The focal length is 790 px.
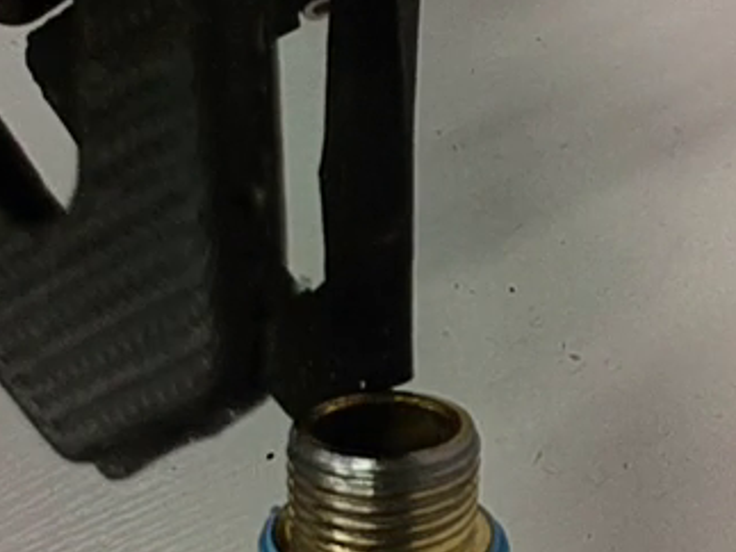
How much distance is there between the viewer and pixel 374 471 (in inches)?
2.79

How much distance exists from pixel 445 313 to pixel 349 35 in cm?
18.6

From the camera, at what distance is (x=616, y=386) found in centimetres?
26.3

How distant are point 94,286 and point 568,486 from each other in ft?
0.756

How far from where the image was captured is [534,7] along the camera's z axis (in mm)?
342

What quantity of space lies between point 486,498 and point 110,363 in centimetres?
22.2

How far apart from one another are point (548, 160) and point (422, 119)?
54mm

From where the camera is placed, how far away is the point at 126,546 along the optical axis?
0.826 ft

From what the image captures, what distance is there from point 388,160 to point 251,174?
0.053 meters

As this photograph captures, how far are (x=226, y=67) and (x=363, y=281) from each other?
52 mm

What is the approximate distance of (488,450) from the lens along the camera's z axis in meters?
0.258

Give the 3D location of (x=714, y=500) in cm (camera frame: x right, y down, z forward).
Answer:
(11.7, 7.7, 24.2)

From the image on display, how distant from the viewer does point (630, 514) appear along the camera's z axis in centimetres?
24.3

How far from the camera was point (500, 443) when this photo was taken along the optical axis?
0.848 feet

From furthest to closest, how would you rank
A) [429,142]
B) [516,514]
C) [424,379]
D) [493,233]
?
1. [429,142]
2. [493,233]
3. [424,379]
4. [516,514]

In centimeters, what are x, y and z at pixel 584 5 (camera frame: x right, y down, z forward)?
(10.1, -12.5, 34.1)

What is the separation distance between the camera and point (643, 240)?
28.6cm

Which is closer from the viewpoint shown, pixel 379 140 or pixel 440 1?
pixel 379 140

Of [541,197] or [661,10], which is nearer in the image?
[541,197]

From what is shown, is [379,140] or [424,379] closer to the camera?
[379,140]

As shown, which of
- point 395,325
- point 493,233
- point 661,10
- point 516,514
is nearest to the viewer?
point 395,325

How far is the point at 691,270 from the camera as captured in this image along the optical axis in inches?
11.00

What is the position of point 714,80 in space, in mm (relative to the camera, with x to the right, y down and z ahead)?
(153, -85, 318)
